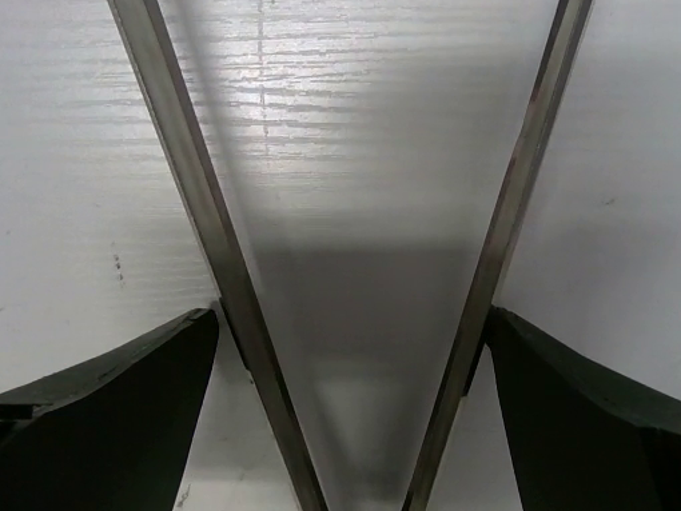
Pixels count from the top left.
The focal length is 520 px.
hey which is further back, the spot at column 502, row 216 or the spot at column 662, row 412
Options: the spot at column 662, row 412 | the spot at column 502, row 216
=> the spot at column 502, row 216
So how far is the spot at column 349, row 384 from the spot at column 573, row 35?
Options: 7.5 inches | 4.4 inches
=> 4.4 inches
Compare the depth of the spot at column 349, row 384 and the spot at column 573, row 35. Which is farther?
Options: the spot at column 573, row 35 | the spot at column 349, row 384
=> the spot at column 349, row 384
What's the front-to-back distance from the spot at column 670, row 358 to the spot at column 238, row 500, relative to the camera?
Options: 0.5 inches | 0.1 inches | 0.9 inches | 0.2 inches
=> 0.9 inches
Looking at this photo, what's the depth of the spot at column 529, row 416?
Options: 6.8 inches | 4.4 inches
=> 4.4 inches
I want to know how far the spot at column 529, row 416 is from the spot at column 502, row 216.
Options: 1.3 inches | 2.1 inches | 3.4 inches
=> 2.1 inches
